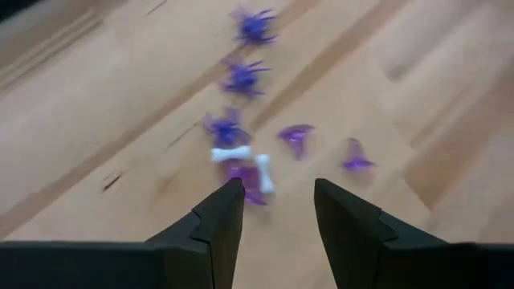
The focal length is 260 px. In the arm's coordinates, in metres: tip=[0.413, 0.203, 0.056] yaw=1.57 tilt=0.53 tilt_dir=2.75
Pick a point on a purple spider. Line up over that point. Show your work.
Purple spider: at (223, 128)
Going straight down, the gripper lands at: (253, 188)
Gap right in the image ≈ -0.020 m
Gap up in the image ≈ 0.039 m
Image right, in the arm's axes = (cos(yaw), sin(yaw)) = (cos(1.57), sin(1.57)) = (0.001, 1.000)
Image up, in the arm's axes = (-sin(yaw), cos(yaw)) = (-1.000, 0.001)
Move = gap right × image right + gap up × image up = -0.020 × (0.001, 1.000) + 0.039 × (-1.000, 0.001) = (-0.039, -0.020) m
Target = tip + move = (0.413, 0.203) + (-0.039, -0.020) = (0.374, 0.183) m
Length of the move = √((-0.039)² + (-0.020)²) = 0.044 m
Lined up before the move (within 0.02 m)? 0.044 ≥ 0.02, so no
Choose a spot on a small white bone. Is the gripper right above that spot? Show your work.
Small white bone: at (239, 152)
Going straight down, the gripper lands at: (253, 188)
Gap right in the image ≈ -0.009 m
Gap up in the image ≈ 0.023 m
Image right, in the arm's axes = (cos(yaw), sin(yaw)) = (cos(1.57), sin(1.57)) = (0.001, 1.000)
Image up, in the arm's axes = (-sin(yaw), cos(yaw)) = (-1.000, 0.001)
Move = gap right × image right + gap up × image up = -0.009 × (0.001, 1.000) + 0.023 × (-1.000, 0.001) = (-0.023, -0.009) m
Target = tip + move = (0.413, 0.203) + (-0.023, -0.009) = (0.390, 0.194) m
Length of the move = √((-0.023)² + (-0.009)²) = 0.025 m
Lined up (within 0.02 m)? 0.025 ≥ 0.02, so no
